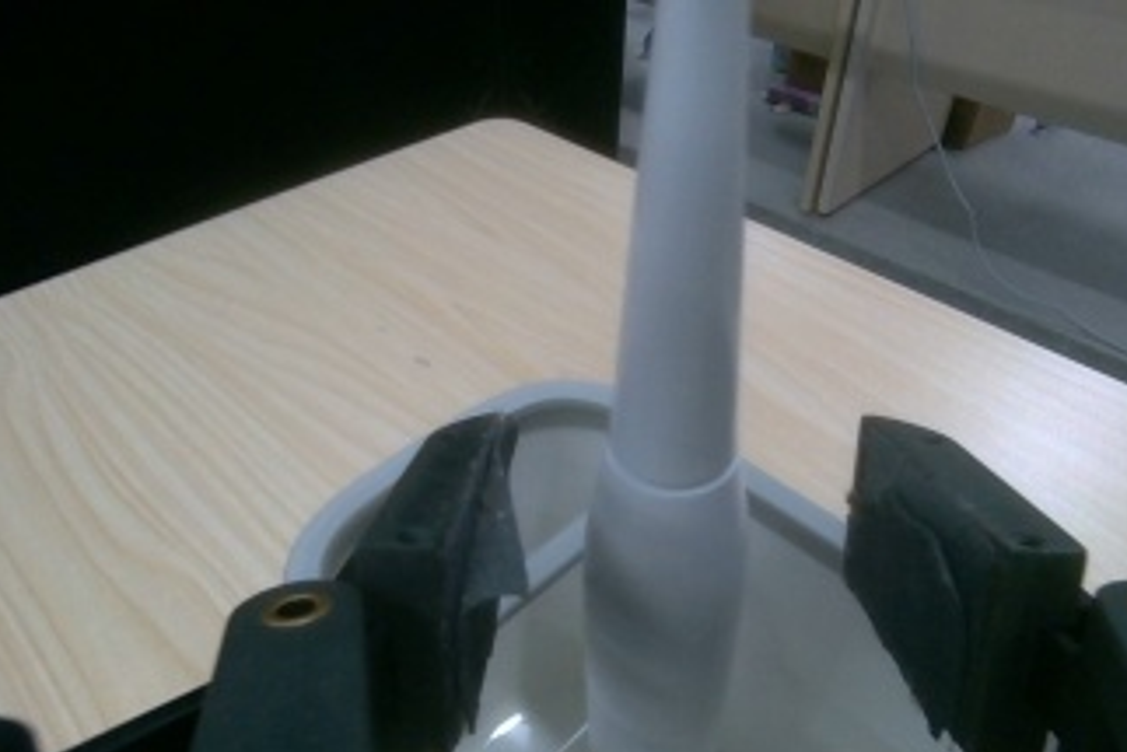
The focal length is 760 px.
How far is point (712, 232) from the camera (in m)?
0.072
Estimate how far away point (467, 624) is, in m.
0.077
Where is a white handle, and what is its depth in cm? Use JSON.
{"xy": [684, 264], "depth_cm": 7.3}
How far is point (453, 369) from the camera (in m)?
0.338
